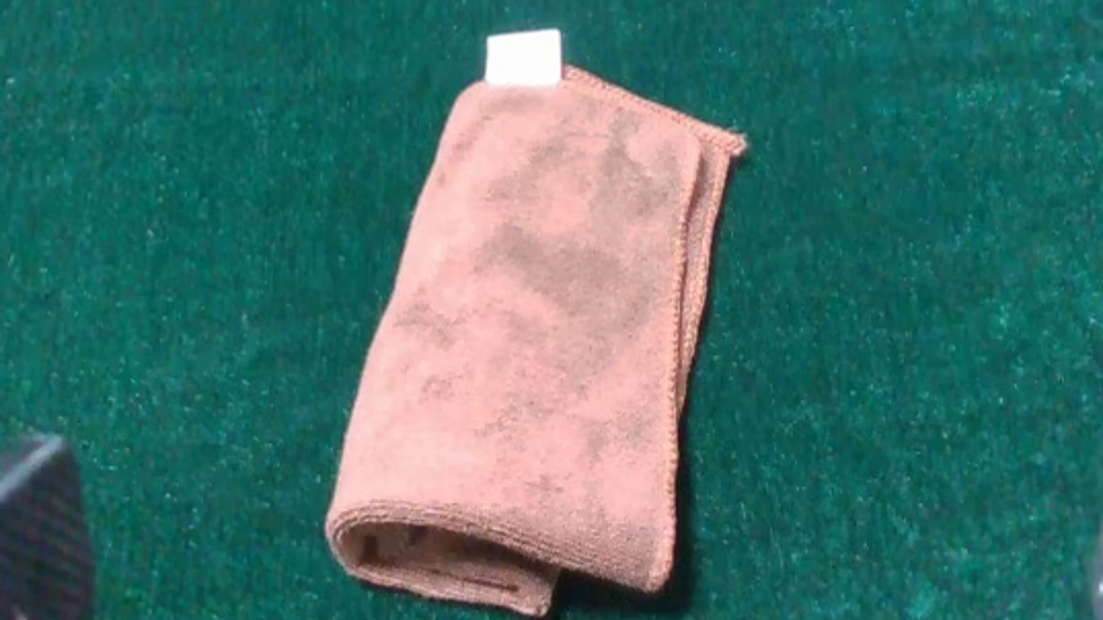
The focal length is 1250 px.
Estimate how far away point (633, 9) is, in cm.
47.7
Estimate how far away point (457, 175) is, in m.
0.404
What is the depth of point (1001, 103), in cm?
45.7
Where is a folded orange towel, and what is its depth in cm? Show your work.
Position in the image: (541, 333)
Edges: (486, 604), (603, 81)
Size in the image = sqrt((603 - 486)^2 + (604 - 81)^2) = 536 px
Physical size: about 17.5 cm
Distance from the camera = focal length * physical size / size in the image = 1250 * 17.5 / 536 = 40.8 cm
